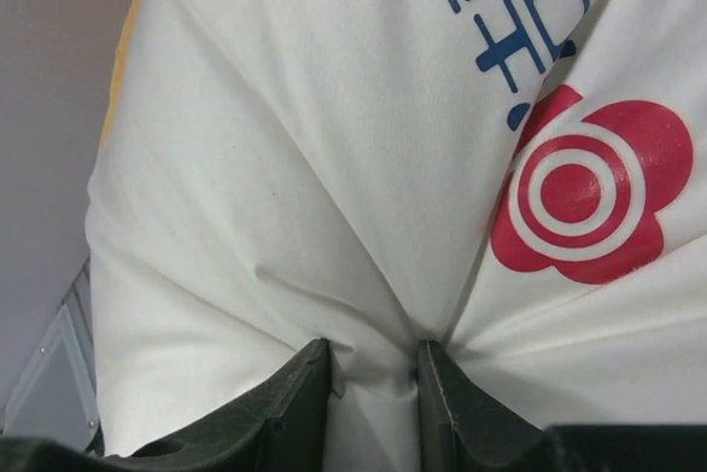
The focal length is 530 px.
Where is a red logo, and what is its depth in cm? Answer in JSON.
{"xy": [605, 174], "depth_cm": 13.4}
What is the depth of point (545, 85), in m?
0.140
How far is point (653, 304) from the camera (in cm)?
12.9
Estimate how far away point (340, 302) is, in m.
0.147
